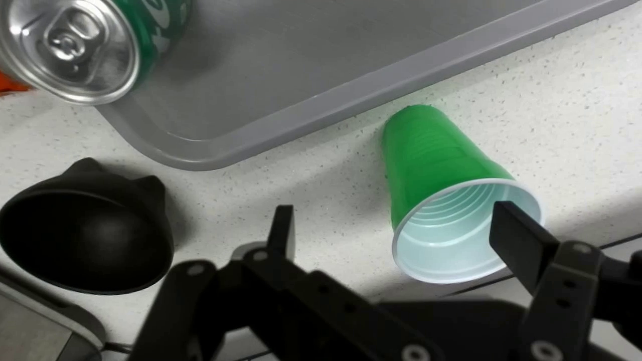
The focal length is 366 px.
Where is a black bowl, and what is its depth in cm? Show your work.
Pixel: (84, 236)
Edges: (86, 159), (86, 293)
Apparent span = 293 - 159 = 134 px
True span ≈ 11.7 cm
Depth = focal length * true span / apparent span = 366 * 11.7 / 134 = 32.0 cm
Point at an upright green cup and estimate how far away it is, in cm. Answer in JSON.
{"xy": [426, 150], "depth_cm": 24.0}
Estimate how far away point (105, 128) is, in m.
0.290
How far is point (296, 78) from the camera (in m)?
0.273
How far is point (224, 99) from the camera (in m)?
0.279
